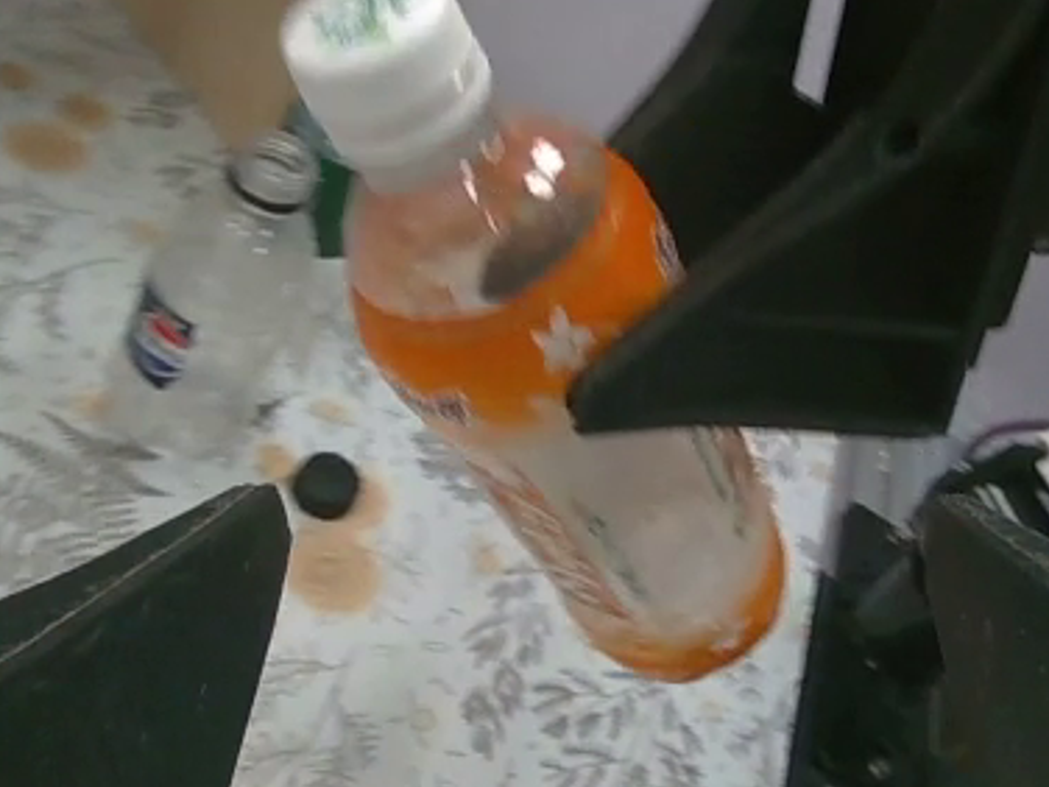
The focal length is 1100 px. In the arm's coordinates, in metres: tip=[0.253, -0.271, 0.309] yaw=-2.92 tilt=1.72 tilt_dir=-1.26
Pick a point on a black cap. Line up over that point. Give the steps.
Black cap: pixel (327, 484)
Where the gripper would land: below the image
Offset right in the image ≈ 0.006 m
Offset up in the image ≈ 0.236 m
Image right, in the arm's axes = (cos(yaw), sin(yaw)) = (cos(-2.92), sin(-2.92)) = (-0.976, -0.220)
Image up, in the arm's axes = (-sin(yaw), cos(yaw)) = (0.220, -0.976)
Move = offset right × image right + offset up × image up = 0.006 × (-0.976, -0.220) + 0.236 × (0.220, -0.976) = (0.046, -0.232) m
Goal = tip + move = (0.253, -0.271) + (0.046, -0.232) = (0.299, -0.503) m
Distance to move = √(0.046² + (-0.232)²) = 0.237 m
Lined up before moving (within 0.02 m)? 0.237 ≥ 0.02, so no
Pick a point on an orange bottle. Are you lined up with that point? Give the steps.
Orange bottle: pixel (506, 244)
Where the gripper would land: below the image
Offset right in the image ≈ -0.015 m
Offset up in the image ≈ 0.069 m
Image right, in the arm's axes = (cos(yaw), sin(yaw)) = (cos(-2.92), sin(-2.92)) = (-0.976, -0.220)
Image up, in the arm's axes = (-sin(yaw), cos(yaw)) = (0.220, -0.976)
Move = offset right × image right + offset up × image up = -0.015 × (-0.976, -0.220) + 0.069 × (0.220, -0.976) = (0.030, -0.064) m
Goal = tip + move = (0.253, -0.271) + (0.030, -0.064) = (0.283, -0.335) m
Distance to move = √(0.030² + (-0.064)²) = 0.071 m
Lined up (within 0.02 m)? 0.071 ≥ 0.02, so no
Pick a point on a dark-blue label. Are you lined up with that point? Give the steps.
Dark-blue label: pixel (160, 341)
Where the gripper would land: below the image
Offset right in the image ≈ -0.077 m
Offset up in the image ≈ 0.220 m
Image right, in the arm's axes = (cos(yaw), sin(yaw)) = (cos(-2.92), sin(-2.92)) = (-0.976, -0.220)
Image up, in the arm's axes = (-sin(yaw), cos(yaw)) = (0.220, -0.976)
Move = offset right × image right + offset up × image up = -0.077 × (-0.976, -0.220) + 0.220 × (0.220, -0.976) = (0.124, -0.198) m
Goal = tip + move = (0.253, -0.271) + (0.124, -0.198) = (0.377, -0.469) m
Distance to move = √(0.124² + (-0.198)²) = 0.234 m
Lined up (within 0.02 m)? 0.234 ≥ 0.02, so no
